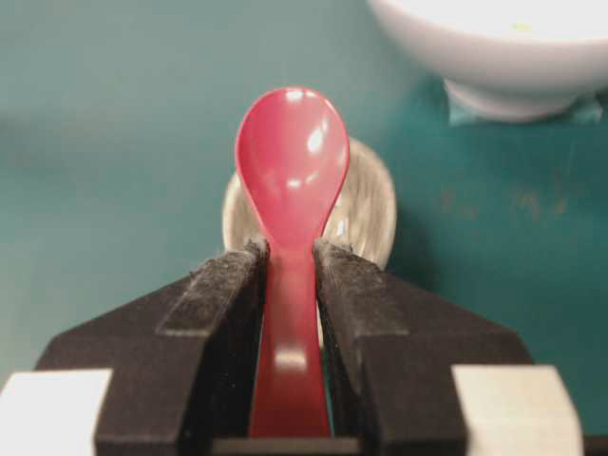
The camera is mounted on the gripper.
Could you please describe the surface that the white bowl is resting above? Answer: A dark teal-green surface
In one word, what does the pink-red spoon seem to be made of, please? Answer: Plastic
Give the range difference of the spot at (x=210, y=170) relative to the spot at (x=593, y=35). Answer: 87 mm
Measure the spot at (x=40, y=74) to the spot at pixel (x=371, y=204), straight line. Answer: 234 mm
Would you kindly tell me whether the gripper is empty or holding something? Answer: Holding something
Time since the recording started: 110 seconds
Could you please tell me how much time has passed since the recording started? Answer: 110 seconds
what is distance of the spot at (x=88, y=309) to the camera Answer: 246 mm
